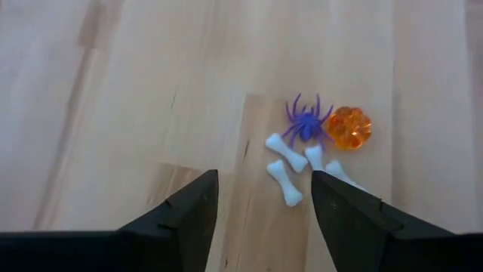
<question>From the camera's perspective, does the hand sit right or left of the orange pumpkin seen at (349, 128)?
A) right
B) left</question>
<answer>B)</answer>
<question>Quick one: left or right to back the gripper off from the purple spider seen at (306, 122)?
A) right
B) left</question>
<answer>B)</answer>
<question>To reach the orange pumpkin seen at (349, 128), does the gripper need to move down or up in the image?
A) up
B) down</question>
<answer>A)</answer>
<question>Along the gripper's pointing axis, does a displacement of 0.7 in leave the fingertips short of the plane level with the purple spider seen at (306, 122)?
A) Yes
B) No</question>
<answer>A)</answer>
